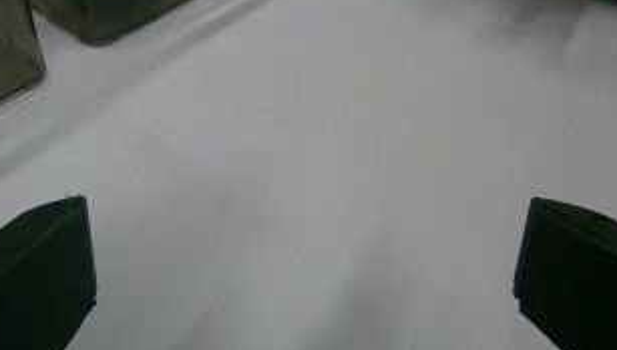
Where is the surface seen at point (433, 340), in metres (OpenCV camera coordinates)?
(0.040, 0.055, 0.147)

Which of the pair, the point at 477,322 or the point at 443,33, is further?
the point at 443,33

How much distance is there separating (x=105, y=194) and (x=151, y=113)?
1.80 inches

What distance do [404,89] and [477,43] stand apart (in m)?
0.083

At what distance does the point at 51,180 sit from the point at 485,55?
0.813 ft

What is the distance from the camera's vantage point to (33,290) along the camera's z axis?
0.064 meters

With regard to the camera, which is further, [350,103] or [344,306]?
[350,103]

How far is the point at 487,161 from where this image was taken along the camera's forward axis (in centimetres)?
21.2

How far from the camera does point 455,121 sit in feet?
0.743

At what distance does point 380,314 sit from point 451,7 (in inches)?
9.40

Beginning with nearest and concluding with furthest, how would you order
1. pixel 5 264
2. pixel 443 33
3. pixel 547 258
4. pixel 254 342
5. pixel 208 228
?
pixel 5 264 → pixel 547 258 → pixel 254 342 → pixel 208 228 → pixel 443 33

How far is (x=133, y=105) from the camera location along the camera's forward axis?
0.598 feet

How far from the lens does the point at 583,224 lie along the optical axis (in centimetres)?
7.8

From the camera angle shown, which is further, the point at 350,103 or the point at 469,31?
the point at 469,31

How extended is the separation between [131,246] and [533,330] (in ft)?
0.465

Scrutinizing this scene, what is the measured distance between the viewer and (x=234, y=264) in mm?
146

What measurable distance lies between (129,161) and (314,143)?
78mm

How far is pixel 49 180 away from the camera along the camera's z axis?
0.150 m

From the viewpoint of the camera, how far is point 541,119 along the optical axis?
244mm

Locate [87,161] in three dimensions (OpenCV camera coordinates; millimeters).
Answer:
(-84, -5, 158)

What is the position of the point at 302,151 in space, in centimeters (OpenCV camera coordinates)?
(-0.3, -1.0, 18.8)

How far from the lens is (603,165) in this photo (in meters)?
0.230

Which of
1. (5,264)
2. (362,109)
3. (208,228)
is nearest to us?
(5,264)
